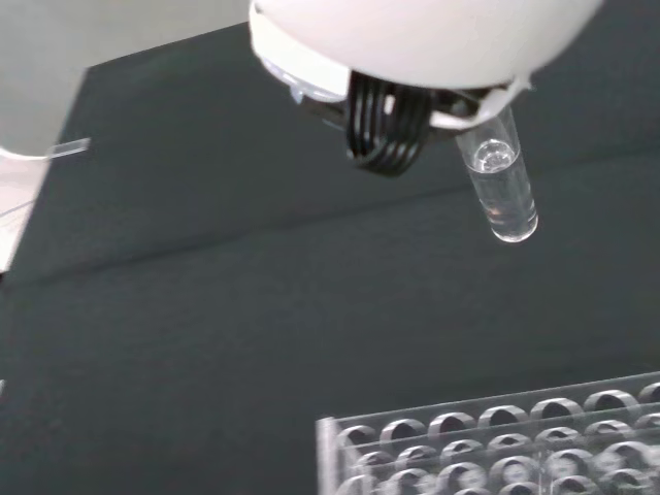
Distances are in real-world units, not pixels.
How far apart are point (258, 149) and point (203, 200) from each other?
2.83 inches

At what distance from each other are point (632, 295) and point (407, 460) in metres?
0.177

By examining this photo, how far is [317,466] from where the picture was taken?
38.6 cm

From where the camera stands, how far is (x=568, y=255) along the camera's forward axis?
1.394 ft

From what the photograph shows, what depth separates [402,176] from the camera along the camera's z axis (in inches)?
20.22

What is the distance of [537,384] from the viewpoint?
0.378 m

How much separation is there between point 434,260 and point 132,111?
16.08 inches

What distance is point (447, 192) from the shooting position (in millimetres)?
489

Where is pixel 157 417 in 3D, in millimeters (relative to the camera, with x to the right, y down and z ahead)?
(-123, 118, 443)

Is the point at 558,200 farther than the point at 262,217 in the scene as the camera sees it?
No

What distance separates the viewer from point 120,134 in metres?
0.672

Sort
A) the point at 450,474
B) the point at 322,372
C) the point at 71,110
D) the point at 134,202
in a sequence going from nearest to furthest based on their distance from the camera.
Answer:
the point at 450,474
the point at 322,372
the point at 134,202
the point at 71,110

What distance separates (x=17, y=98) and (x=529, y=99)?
3.406 ft

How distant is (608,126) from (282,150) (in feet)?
0.899

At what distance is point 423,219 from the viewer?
0.481m

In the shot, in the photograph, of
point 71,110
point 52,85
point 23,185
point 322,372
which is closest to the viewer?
point 322,372

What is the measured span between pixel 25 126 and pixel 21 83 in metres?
0.130

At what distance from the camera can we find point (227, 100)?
65.2 centimetres

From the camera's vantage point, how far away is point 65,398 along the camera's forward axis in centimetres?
47.7

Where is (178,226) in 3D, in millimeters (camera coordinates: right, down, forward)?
(-136, -20, 556)

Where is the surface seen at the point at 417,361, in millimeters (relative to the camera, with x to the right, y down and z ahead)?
(55, 74, 409)

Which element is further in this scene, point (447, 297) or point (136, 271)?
point (136, 271)

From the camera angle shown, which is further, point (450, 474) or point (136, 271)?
point (136, 271)
